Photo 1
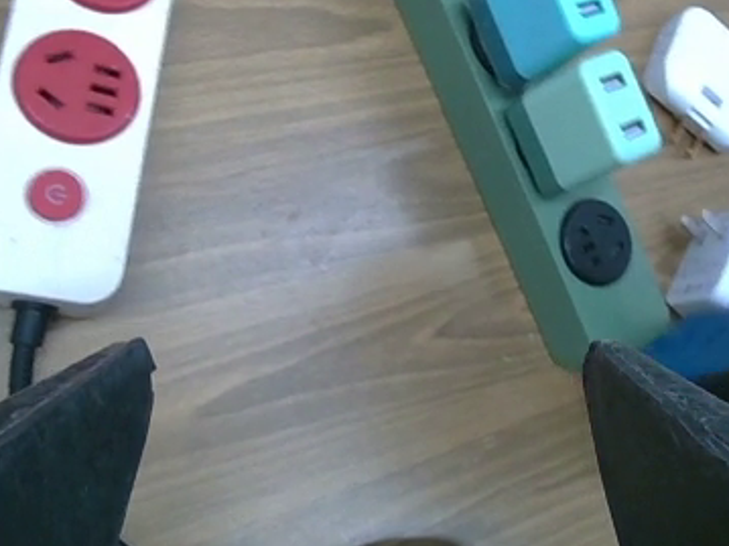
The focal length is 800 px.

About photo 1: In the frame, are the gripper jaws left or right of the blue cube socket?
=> Left
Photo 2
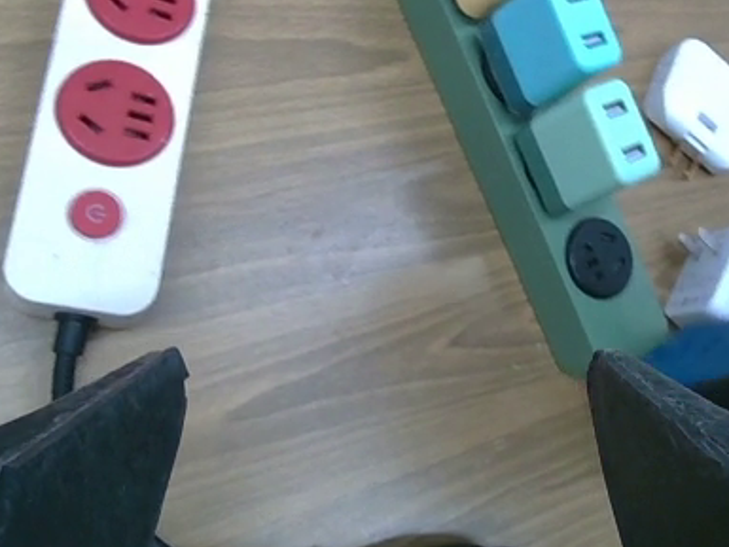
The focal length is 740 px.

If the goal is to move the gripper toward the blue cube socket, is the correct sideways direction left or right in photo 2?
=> Right
